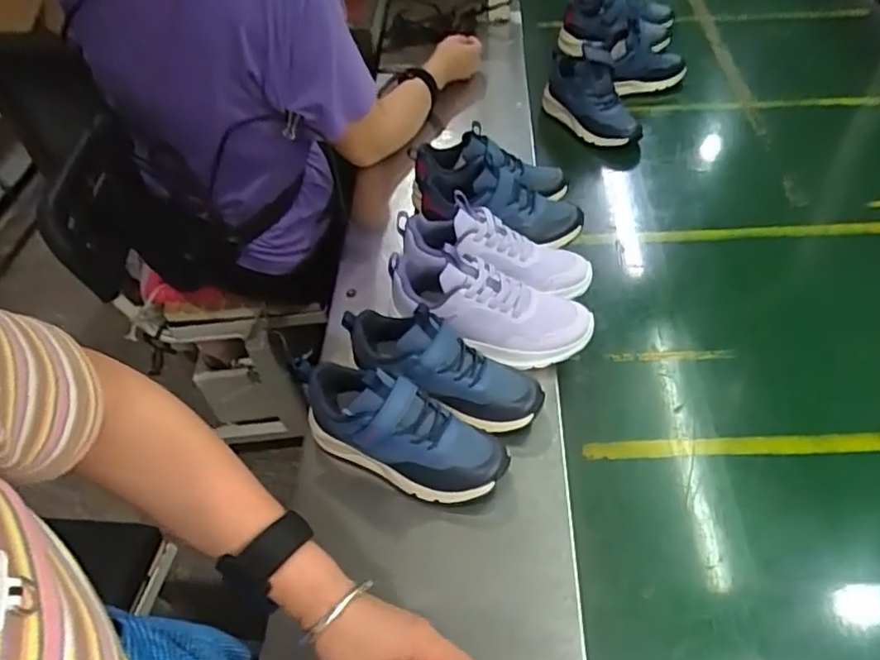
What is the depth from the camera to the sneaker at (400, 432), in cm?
58.1
